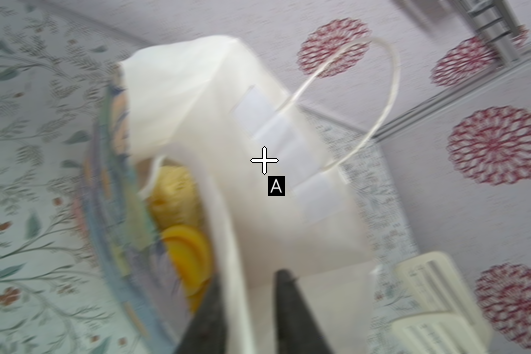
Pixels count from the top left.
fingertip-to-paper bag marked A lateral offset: Right by 1.5 centimetres
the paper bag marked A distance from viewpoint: 25.9 centimetres
